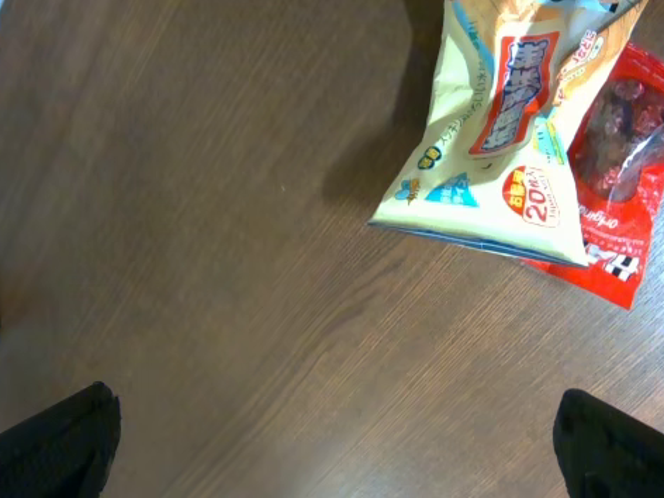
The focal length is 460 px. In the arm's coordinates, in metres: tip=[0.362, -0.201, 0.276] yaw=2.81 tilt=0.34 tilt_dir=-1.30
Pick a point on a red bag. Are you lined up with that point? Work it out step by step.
Red bag: at (656, 117)
Where the gripper would land: (405, 235)
Gap right in the picture ≈ 0.155 m
Gap up in the picture ≈ 0.085 m
Picture right, in the arm's axes = (cos(yaw), sin(yaw)) = (cos(2.81), sin(2.81)) = (-0.946, 0.326)
Picture up, in the arm's axes = (-sin(yaw), cos(yaw)) = (-0.326, -0.946)
Move = gap right · picture right + gap up · picture up = 0.155 · (-0.946, 0.326) + 0.085 · (-0.326, -0.946) = (-0.174, -0.030) m
Target = tip + move = (0.362, -0.201) + (-0.174, -0.030) = (0.188, -0.231) m
Length of the move = √((-0.174)² + (-0.030)²) = 0.177 m
Lined up (within 0.02 m)? 0.177 ≥ 0.02, so no
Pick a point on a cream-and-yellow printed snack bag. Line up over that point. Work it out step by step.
Cream-and-yellow printed snack bag: at (481, 194)
Where the gripper would land: (405, 235)
Gap right in the picture ≈ 0.049 m
Gap up in the picture ≈ 0.037 m
Picture right, in the arm's axes = (cos(yaw), sin(yaw)) = (cos(2.81), sin(2.81)) = (-0.946, 0.326)
Picture up, in the arm's axes = (-sin(yaw), cos(yaw)) = (-0.326, -0.946)
Move = gap right · picture right + gap up · picture up = 0.049 · (-0.946, 0.326) + 0.037 · (-0.326, -0.946) = (-0.058, -0.019) m
Target = tip + move = (0.362, -0.201) + (-0.058, -0.019) = (0.304, -0.220) m
Length of the move = √((-0.058)² + (-0.019)²) = 0.061 m
Lined up already (within 0.02 m)? 0.061 ≥ 0.02, so no
